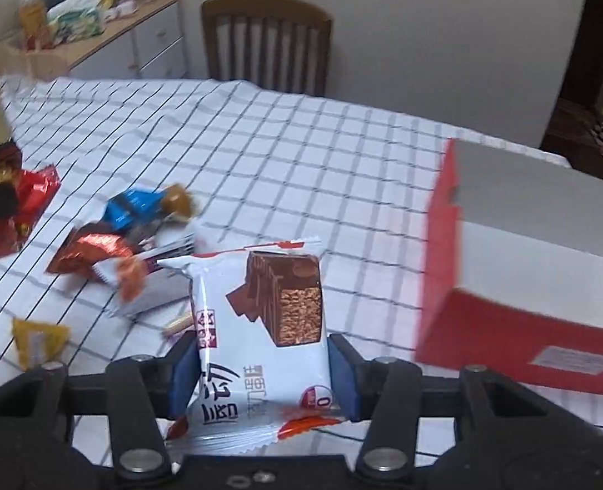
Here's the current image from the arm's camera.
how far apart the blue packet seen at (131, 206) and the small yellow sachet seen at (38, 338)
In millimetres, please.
~164 mm

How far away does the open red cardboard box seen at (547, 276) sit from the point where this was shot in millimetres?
~415 mm

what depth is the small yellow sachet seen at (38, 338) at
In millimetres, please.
~304 mm

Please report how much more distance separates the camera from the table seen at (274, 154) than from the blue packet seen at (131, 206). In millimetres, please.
~147 mm

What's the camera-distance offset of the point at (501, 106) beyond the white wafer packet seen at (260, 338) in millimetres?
~1082 mm

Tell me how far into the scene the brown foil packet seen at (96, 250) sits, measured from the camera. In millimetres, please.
~358 mm

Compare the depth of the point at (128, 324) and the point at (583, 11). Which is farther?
the point at (583, 11)

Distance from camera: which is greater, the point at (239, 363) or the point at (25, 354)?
the point at (25, 354)

